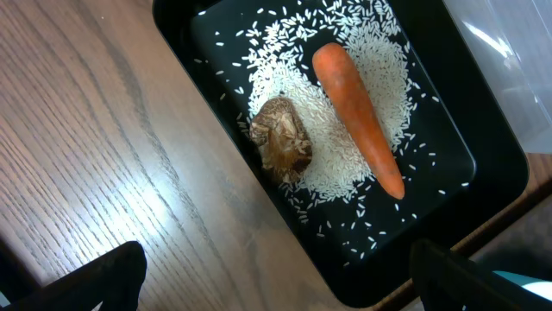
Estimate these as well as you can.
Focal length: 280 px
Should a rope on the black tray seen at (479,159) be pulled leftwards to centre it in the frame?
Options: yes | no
yes
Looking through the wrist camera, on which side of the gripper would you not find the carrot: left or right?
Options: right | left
left
